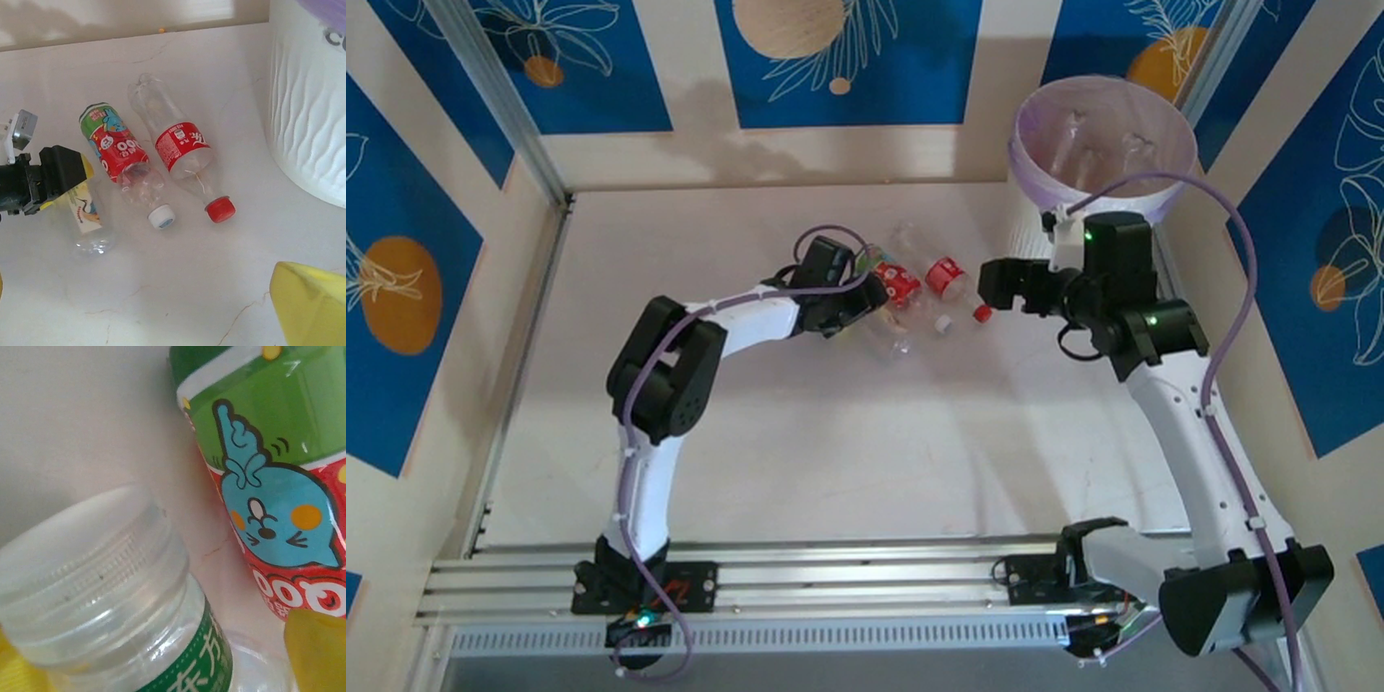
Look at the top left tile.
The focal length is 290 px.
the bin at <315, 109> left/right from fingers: 13.2 centimetres to the right
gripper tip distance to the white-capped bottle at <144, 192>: 30.5 centimetres
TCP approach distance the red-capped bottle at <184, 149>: 25.4 centimetres
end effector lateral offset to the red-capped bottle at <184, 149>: 6.0 centimetres to the right
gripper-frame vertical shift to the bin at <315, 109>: 2.2 centimetres up
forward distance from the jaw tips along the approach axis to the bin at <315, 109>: 13.9 centimetres
